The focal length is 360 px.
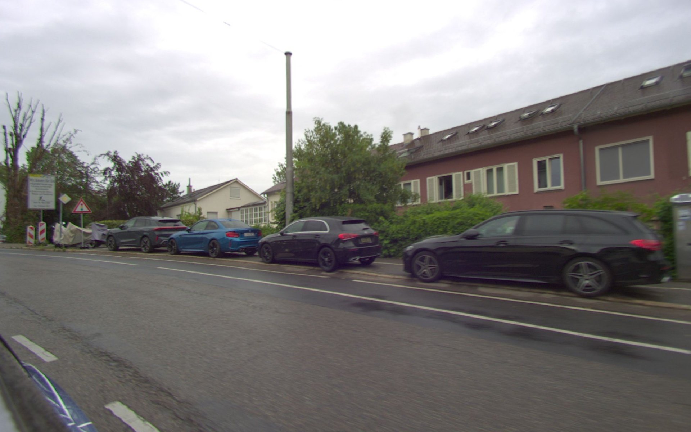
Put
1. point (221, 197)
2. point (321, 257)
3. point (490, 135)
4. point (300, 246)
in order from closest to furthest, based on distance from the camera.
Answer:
point (321, 257), point (300, 246), point (490, 135), point (221, 197)

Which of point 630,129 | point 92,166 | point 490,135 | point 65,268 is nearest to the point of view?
point 65,268

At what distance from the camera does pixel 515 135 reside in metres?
16.4

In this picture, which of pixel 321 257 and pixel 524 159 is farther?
pixel 524 159

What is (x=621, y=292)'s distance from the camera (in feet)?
19.2

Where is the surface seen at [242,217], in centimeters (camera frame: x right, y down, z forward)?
(-1048, 25, 3841)

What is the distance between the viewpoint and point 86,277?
9.72m

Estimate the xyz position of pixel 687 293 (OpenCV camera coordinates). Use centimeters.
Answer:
(573, 126, 592)

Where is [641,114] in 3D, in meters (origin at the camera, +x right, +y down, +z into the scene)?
(10.99, -3.55, 13.10)

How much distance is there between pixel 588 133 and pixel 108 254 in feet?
70.4

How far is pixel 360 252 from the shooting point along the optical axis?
9.14 metres

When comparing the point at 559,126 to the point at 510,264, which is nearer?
the point at 510,264

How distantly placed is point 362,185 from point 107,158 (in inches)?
1573

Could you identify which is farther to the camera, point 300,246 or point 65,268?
point 65,268

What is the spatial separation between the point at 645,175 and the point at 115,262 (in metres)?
19.7

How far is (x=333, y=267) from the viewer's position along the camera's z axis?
9256 mm

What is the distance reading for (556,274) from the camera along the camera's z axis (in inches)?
242

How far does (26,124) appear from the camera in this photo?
1101 inches

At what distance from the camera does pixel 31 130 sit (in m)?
28.9

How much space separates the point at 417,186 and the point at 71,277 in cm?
1672

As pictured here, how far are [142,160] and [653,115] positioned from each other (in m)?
46.3

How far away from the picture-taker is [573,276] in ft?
19.8

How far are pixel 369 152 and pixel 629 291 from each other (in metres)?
11.7
